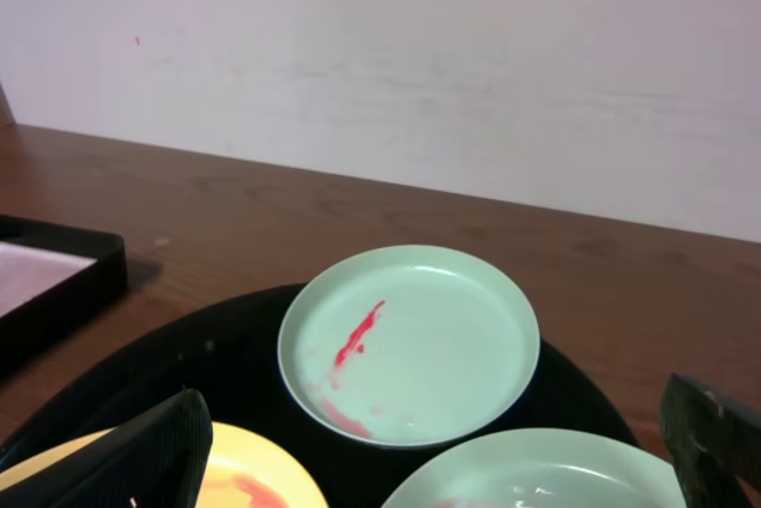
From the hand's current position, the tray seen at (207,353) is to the left.
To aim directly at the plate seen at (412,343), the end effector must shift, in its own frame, down.
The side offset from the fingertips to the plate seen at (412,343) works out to 8 mm to the left.
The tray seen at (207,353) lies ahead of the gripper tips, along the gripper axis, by 203 mm.
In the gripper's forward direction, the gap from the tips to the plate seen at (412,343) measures 212 mm.
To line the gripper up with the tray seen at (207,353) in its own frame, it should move 160 mm to the left and 138 mm down.
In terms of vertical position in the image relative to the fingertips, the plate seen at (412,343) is further up.
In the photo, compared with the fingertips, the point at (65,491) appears lower.
